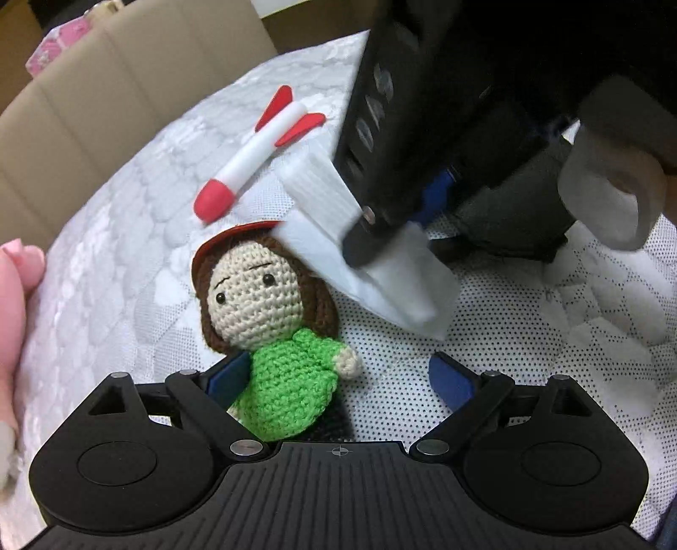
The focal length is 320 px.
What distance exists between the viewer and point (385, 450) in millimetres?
61

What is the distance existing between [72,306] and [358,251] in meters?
0.377

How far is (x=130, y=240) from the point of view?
30.2 centimetres

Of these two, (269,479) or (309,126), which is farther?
(309,126)

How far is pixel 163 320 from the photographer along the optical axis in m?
0.206

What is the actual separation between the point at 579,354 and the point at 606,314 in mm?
28

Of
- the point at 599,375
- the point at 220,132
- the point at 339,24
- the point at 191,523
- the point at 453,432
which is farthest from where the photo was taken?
the point at 339,24

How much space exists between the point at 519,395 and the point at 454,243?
91 mm

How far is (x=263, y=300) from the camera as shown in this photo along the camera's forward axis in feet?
0.411

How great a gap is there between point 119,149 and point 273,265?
65.4 cm

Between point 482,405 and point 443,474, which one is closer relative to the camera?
point 443,474

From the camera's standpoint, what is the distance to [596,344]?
10.8cm

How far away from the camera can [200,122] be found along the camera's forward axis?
1.499ft

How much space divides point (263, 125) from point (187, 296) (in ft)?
0.573

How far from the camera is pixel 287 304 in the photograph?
129 millimetres

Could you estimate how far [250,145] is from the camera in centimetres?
26.0

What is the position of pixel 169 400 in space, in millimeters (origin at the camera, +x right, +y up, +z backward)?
(-52, -36, -80)

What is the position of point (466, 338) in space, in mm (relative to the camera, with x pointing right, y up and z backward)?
(57, -27, -133)

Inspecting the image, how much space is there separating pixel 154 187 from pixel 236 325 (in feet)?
1.134

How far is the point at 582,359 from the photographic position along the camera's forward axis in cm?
10.8

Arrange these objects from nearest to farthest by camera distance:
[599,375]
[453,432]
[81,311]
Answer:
[453,432] < [599,375] < [81,311]

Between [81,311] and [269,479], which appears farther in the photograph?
[81,311]

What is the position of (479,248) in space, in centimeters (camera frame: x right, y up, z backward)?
(7.1, 1.6, -15.2)
